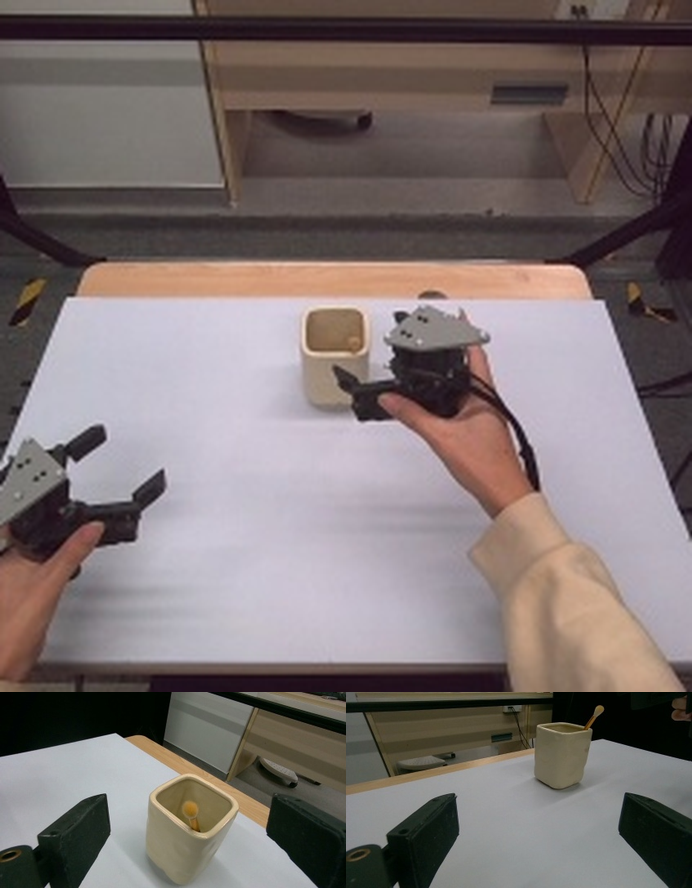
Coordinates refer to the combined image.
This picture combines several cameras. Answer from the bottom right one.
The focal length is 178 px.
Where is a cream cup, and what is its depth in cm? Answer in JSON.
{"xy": [561, 754], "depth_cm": 29.6}
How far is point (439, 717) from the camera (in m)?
1.245
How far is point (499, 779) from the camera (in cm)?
37.5
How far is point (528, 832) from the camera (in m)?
0.242
